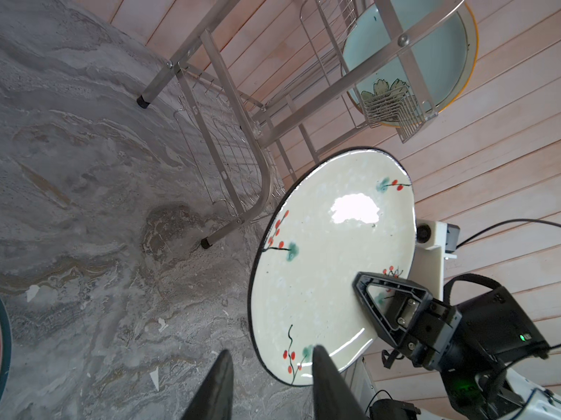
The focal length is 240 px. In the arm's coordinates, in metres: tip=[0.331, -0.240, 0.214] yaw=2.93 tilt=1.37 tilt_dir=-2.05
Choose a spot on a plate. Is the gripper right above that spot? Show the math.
Plate: at (341, 228)
Where the gripper would land: (61, 419)
Offset right in the image ≈ 0.081 m
Offset up in the image ≈ 0.115 m
Image right, in the arm's axes = (cos(yaw), sin(yaw)) = (cos(2.93), sin(2.93)) = (-0.978, 0.210)
Image up, in the arm's axes = (-sin(yaw), cos(yaw)) = (-0.210, -0.978)
Move = offset right · image right + offset up · image up = 0.081 · (-0.978, 0.210) + 0.115 · (-0.210, -0.978) = (-0.103, -0.095) m
Target = tip + move = (0.331, -0.240) + (-0.103, -0.095) = (0.228, -0.335) m
Length of the move = √((-0.103)² + (-0.095)²) = 0.140 m
Lined up (within 0.02 m)? 0.140 ≥ 0.02, so no
